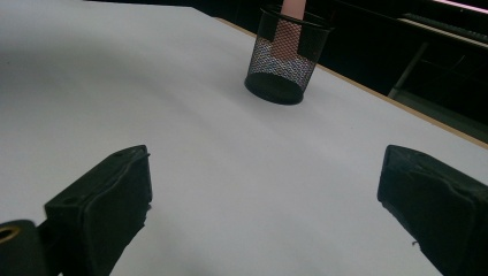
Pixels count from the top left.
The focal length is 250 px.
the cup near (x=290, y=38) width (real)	8 centimeters
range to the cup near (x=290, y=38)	27 centimeters
